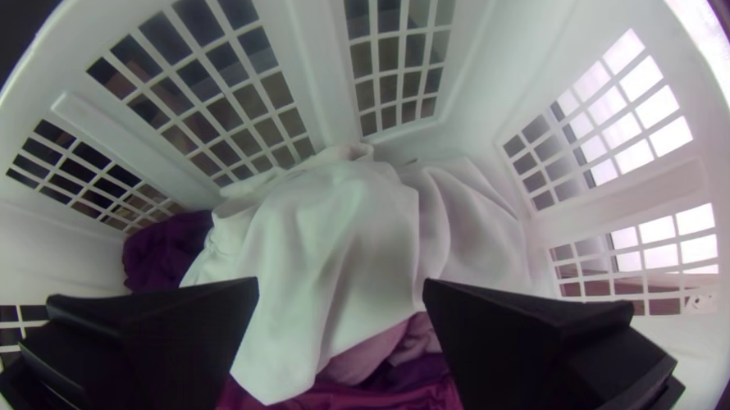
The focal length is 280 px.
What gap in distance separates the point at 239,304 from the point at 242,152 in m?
0.168

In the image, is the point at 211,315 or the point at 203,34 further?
the point at 203,34

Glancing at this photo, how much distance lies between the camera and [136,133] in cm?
14.5

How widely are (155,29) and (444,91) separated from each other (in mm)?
246

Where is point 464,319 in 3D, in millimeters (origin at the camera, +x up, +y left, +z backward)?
(-35, -32, -79)

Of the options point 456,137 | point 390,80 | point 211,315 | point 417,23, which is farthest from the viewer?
point 456,137

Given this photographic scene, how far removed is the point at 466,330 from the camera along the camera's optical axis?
0.078 m

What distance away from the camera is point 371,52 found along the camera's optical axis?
188mm

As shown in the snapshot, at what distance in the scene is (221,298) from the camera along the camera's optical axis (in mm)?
75

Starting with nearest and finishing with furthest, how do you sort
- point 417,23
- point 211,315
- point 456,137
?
point 211,315 < point 417,23 < point 456,137

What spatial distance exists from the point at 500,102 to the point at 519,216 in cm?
11.3

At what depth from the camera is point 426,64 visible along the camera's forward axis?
8.53 inches

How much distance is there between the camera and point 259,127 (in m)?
0.212

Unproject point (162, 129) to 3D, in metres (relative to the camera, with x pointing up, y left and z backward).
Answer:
(0.056, 0.142, -0.158)

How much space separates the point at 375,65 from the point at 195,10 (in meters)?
0.137

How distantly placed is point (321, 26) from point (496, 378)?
19.3cm

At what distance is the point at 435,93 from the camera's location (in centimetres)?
25.5

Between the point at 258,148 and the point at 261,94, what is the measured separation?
5.7cm

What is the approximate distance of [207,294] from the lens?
0.066m

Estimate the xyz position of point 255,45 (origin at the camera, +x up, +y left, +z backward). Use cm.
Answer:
(10.0, 6.5, -14.6)

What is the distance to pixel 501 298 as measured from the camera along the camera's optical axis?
6.8cm

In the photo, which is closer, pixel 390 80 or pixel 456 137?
pixel 390 80

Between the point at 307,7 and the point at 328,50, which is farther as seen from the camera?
the point at 328,50
